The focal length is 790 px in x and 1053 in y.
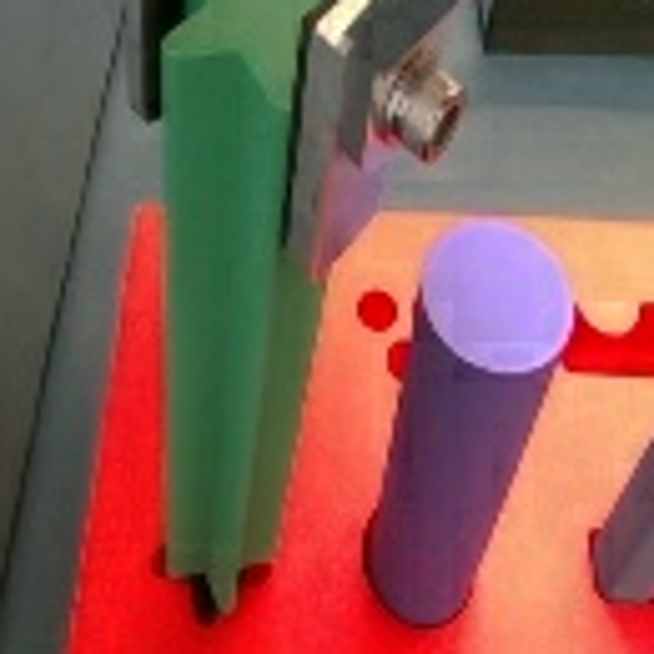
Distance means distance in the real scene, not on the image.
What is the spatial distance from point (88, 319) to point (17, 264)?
0.124ft

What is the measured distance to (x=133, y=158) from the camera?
404 millimetres

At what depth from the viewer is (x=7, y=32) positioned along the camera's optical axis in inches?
14.38

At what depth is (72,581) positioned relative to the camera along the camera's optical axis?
0.295 m

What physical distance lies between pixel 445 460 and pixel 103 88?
0.291 m

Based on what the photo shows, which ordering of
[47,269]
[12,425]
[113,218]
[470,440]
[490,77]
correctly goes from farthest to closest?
[490,77] → [113,218] → [47,269] → [12,425] → [470,440]

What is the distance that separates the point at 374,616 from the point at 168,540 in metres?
0.071

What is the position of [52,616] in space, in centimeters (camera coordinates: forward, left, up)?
(28.8, 10.4, -8.3)

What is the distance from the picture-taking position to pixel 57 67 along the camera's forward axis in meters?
0.388

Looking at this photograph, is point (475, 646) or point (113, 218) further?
point (113, 218)

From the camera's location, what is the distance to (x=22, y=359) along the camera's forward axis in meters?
0.322

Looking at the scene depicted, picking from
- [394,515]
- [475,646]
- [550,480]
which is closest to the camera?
[394,515]

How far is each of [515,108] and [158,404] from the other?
0.249 meters

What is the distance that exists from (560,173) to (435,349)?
263 mm

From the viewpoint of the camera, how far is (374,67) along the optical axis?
112 millimetres

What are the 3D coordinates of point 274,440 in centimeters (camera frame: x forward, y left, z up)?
(19.0, 1.3, -2.0)

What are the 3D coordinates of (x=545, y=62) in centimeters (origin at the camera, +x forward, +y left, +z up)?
(45.5, -11.8, 10.9)

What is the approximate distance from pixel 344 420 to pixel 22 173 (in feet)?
0.588

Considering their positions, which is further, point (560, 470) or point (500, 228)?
point (560, 470)

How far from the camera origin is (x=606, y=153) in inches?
16.74

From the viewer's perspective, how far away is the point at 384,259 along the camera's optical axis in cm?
31.6

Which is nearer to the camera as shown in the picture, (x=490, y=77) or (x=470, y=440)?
(x=470, y=440)

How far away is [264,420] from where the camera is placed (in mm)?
181
